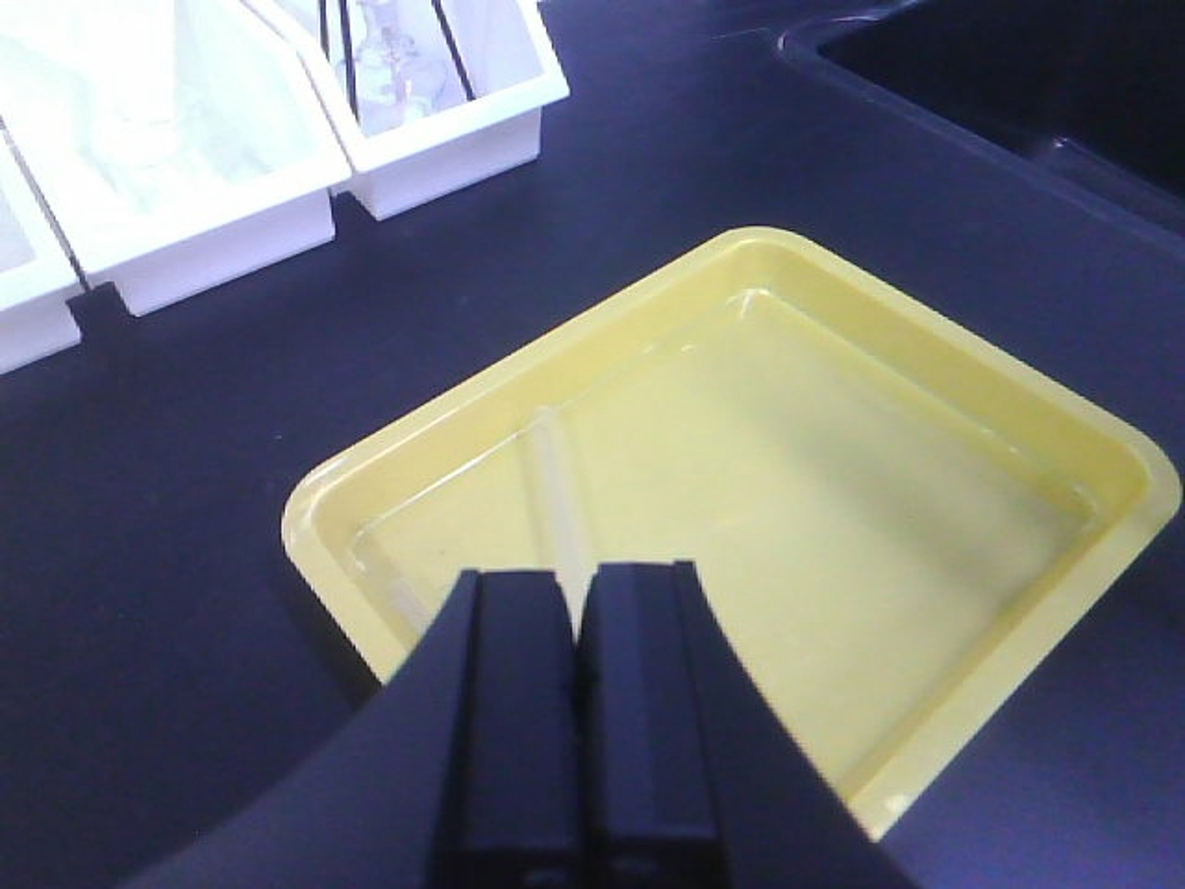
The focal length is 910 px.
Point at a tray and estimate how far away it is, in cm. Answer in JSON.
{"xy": [898, 508], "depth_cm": 42.8}
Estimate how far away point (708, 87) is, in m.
0.710
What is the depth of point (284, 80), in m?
0.528
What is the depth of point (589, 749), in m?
0.084
